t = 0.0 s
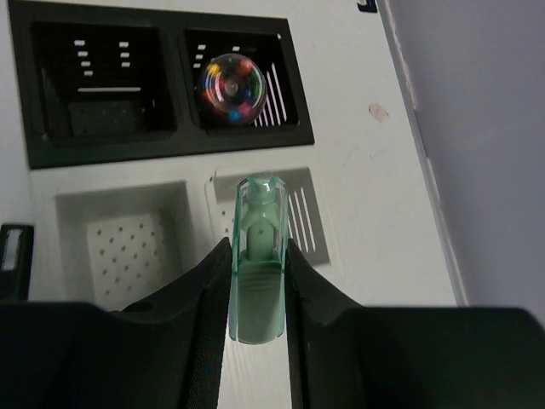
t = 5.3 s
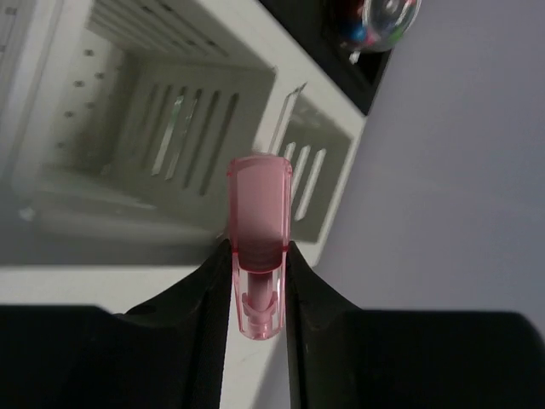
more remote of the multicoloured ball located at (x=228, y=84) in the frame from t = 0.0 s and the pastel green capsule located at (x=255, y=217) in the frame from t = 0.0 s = The multicoloured ball
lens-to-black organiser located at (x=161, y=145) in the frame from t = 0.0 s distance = 8.6 inches
